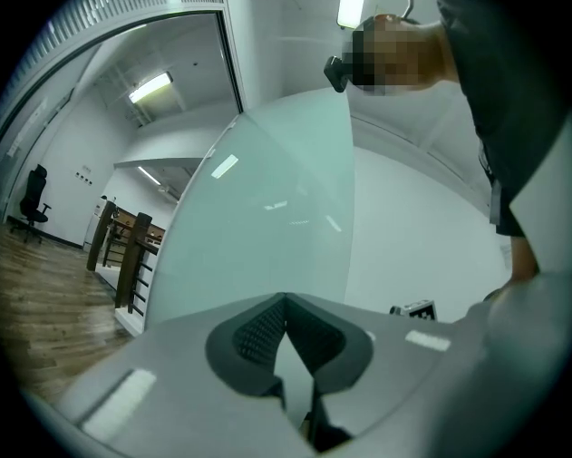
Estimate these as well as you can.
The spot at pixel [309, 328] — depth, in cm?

7.5cm.

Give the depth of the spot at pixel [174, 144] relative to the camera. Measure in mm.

1212mm.

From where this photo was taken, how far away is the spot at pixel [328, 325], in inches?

2.5in.

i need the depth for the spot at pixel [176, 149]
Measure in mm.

1182mm.

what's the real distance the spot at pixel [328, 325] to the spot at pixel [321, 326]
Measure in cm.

0.6cm.

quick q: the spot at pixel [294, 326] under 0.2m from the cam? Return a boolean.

True

